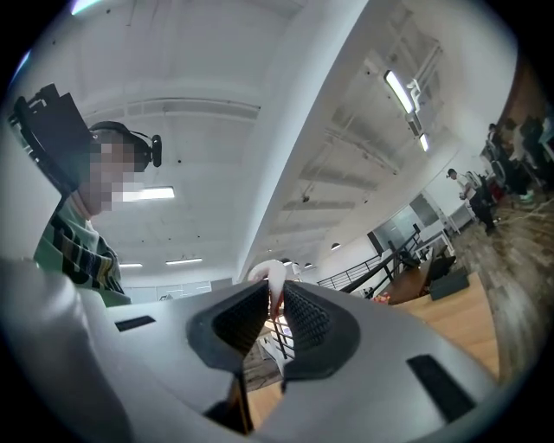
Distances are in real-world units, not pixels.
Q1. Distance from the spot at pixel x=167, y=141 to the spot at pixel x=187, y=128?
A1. 43.7 cm

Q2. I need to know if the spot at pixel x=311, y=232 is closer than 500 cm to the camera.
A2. no

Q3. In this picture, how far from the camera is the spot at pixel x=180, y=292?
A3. 395.3 cm

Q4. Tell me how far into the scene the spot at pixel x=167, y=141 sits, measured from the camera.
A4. 162.3 cm

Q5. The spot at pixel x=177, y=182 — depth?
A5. 238.4 cm

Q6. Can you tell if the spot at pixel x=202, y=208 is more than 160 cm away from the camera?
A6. yes

